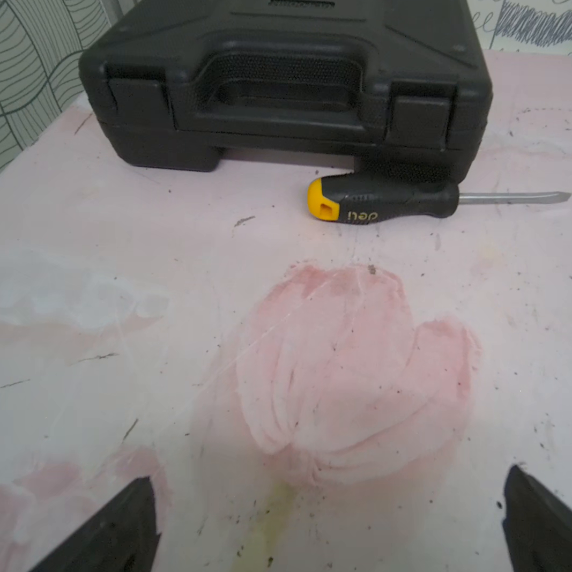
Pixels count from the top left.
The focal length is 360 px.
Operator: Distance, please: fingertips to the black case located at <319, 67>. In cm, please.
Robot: Approximately 20.7 centimeters
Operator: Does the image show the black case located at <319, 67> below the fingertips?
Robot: No
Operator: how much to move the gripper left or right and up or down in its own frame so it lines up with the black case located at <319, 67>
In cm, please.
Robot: 0.6 centimeters to the left; 10.3 centimeters up
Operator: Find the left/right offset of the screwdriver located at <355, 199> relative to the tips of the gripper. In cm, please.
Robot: 1.4 centimeters to the right
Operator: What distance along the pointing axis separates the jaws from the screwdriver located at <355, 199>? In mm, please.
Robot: Approximately 137 millimeters
